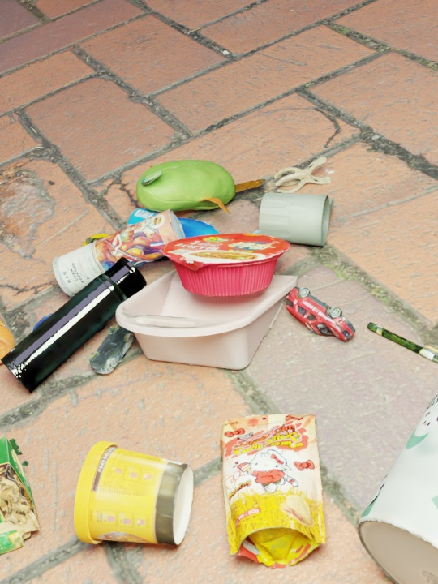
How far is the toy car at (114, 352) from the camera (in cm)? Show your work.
Edge pixels: (126, 329), (97, 373)
Real size across the line of sight: about 8.0 cm
Apparent size = sqrt((126 - 97)^2 + (373 - 329)^2) = 53 px
Focal length: about 740 px
Depth = focal length * real size / apparent size = 740 * 8.0 / 53 = 111.7 cm
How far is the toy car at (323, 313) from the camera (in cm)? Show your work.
Edge pixels: (287, 296), (352, 337)
Real size across the line of sight: about 11.2 cm
Apparent size = sqrt((352 - 287)^2 + (337 - 296)^2) = 77 px
Depth = focal length * real size / apparent size = 740 * 11.2 / 77 = 107.6 cm
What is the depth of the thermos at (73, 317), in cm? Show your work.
Edge pixels: (14, 377), (136, 268)
Real size across the line of sight: about 25.2 cm
Apparent size = sqrt((136 - 14)^2 + (377 - 268)^2) = 164 px
Depth = focal length * real size / apparent size = 740 * 25.2 / 164 = 113.7 cm
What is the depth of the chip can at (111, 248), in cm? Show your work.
Edge pixels: (55, 280), (182, 225)
Real size across the line of sight: about 22.6 cm
Apparent size = sqrt((182 - 55)^2 + (280 - 225)^2) = 138 px
Depth = focal length * real size / apparent size = 740 * 22.6 / 138 = 121.2 cm
